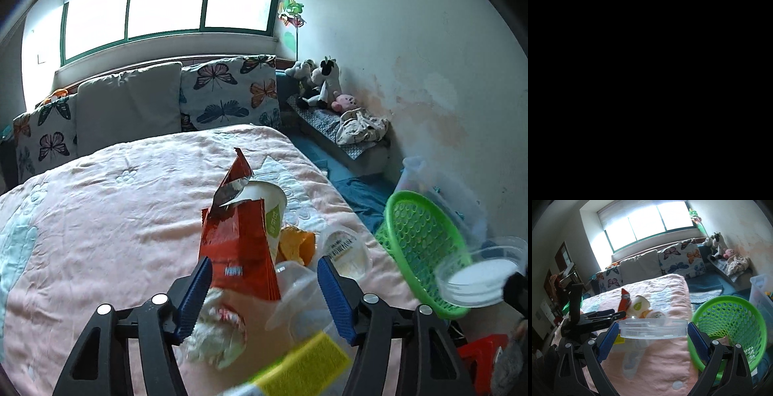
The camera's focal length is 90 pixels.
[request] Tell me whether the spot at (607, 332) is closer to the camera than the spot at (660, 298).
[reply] Yes
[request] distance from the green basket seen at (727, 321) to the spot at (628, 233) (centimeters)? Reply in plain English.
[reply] A straight line from the green basket seen at (727, 321) to the spot at (628, 233) would be 229.9 centimeters long.
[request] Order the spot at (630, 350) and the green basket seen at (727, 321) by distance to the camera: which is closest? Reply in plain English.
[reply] Of the green basket seen at (727, 321) and the spot at (630, 350), the one nearer the lens is the spot at (630, 350).
